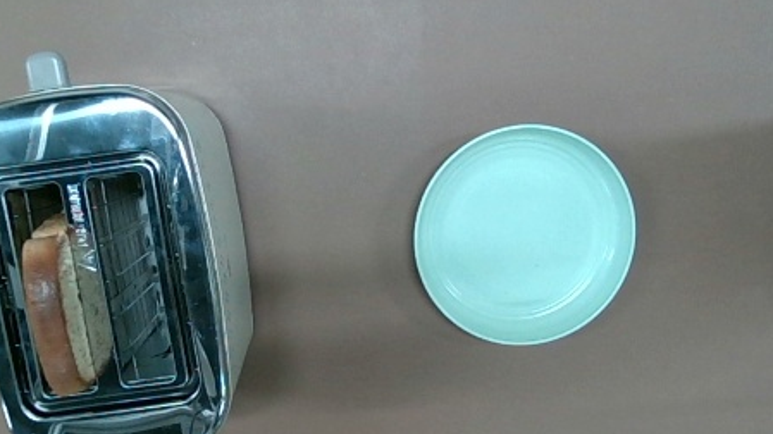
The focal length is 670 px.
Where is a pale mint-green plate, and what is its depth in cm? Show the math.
Position in the image: (525, 216)
Opposite edges: (415, 234), (634, 234)
Size in pixels = 634 - 415 = 219 px
Actual size ≈ 19.6 cm
Depth = focal length · actual size / size in pixels = 670 · 19.6 / 219 = 60.0 cm
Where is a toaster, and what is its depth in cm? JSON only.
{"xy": [124, 164], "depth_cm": 41.2}
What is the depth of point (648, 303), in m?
0.621
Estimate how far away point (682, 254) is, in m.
0.616
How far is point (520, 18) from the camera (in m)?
0.584
